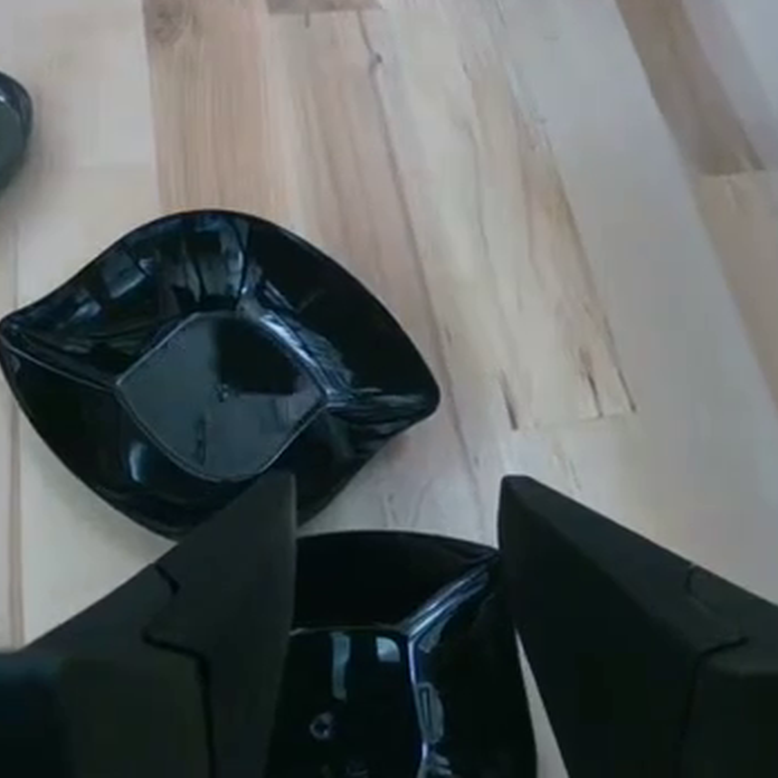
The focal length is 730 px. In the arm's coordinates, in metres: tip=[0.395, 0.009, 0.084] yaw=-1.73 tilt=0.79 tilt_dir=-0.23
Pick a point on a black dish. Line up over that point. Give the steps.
Black dish: at (363, 647)
Going straight down, the gripper lands at: (360, 571)
Error right in the image: about 0.001 m
Error up in the image: about -0.016 m
Image right, in the arm's axes = (cos(yaw), sin(yaw)) = (cos(-1.73), sin(-1.73)) = (-0.159, -0.987)
Image up, in the arm's axes = (-sin(yaw), cos(yaw)) = (0.987, -0.159)
Move = error right * image right + error up * image up = 0.001 * (-0.159, -0.987) + (-0.016) * (0.987, -0.159) = (-0.016, 0.002) m
Target = tip + move = (0.395, 0.009) + (-0.016, 0.002) = (0.379, 0.011) m
Distance to move = sqrt((-0.016)^2 + 0.002^2) = 0.016 m
Lined up to begin with (within 0.02 m)? 0.016 < 0.02, so yes
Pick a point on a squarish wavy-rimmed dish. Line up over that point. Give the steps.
Squarish wavy-rimmed dish: at (213, 369)
Going straight down, the gripper lands at: (360, 571)
Error right in the image: about -0.036 m
Error up in the image: about 0.050 m
Image right, in the arm's axes = (cos(yaw), sin(yaw)) = (cos(-1.73), sin(-1.73)) = (-0.159, -0.987)
Image up, in the arm's axes = (-sin(yaw), cos(yaw)) = (0.987, -0.159)
Move = error right * image right + error up * image up = -0.036 * (-0.159, -0.987) + 0.050 * (0.987, -0.159) = (0.055, 0.028) m
Target = tip + move = (0.395, 0.009) + (0.055, 0.028) = (0.450, 0.037) m
Distance to move = sqrt(0.055^2 + 0.028^2) = 0.062 m
Lined up to begin with (within 0.02 m)? 0.062 >= 0.02, so no
